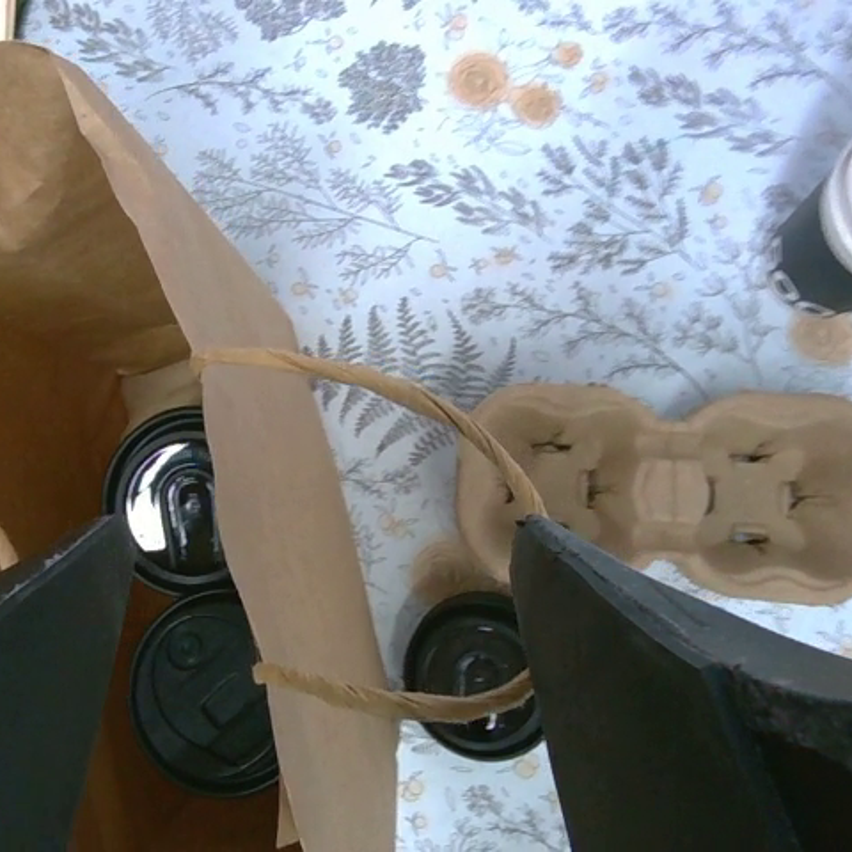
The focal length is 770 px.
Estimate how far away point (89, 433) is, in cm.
42.2
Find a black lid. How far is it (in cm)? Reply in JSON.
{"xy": [201, 717], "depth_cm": 31.9}
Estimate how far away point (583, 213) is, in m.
0.477
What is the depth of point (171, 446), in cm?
34.1
